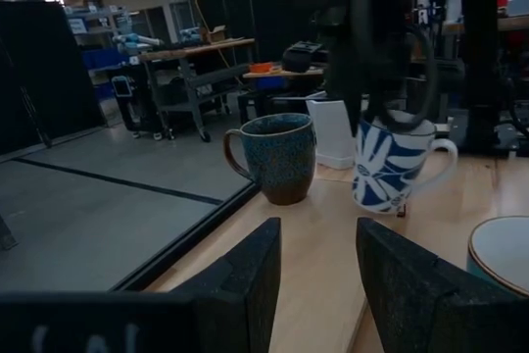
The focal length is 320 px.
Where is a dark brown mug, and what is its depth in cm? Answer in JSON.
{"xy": [277, 156], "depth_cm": 40.5}
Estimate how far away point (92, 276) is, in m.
1.723
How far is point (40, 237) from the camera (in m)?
2.154
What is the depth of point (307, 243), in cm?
37.6
